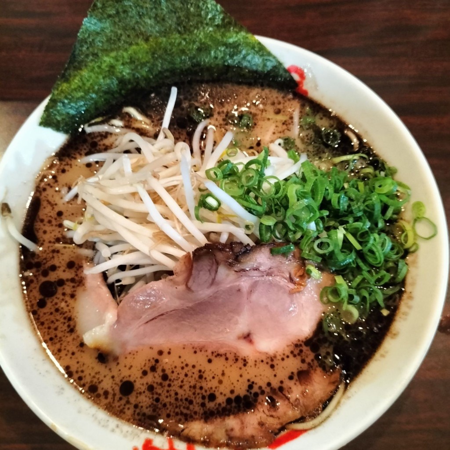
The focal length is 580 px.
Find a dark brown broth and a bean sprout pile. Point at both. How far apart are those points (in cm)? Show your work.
Dark brown broth: pixel (169, 368), depth ≈ 23.9 cm
Bean sprout pile: pixel (161, 199), depth ≈ 25.5 cm
Difference in the image plane ≈ 7.0 cm
Depth difference = 25.5 - 23.9 = 1.6 cm
Total distance = sqrt(difference in the image plane^2 + depth difference^2) = sqrt(7.0^2 + 1.6^2) = 7.2 cm
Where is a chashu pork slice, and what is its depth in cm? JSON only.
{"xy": [224, 303], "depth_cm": 24.4}
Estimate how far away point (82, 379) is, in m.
0.237
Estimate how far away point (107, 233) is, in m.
0.256
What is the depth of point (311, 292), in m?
0.247
